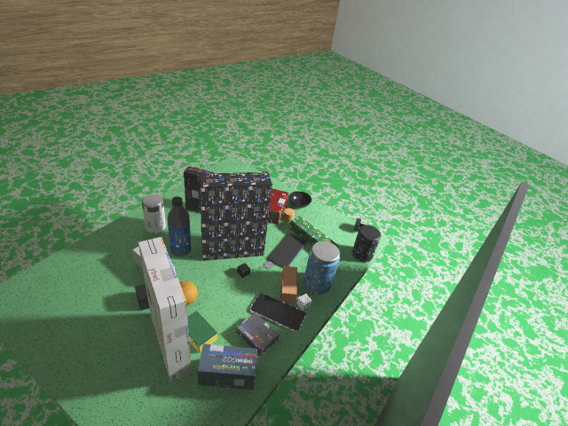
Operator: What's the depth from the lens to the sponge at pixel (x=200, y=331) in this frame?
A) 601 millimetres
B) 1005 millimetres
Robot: B
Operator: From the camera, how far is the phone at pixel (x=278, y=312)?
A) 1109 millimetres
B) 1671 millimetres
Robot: A
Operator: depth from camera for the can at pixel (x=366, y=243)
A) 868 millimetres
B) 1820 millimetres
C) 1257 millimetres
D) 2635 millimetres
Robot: C
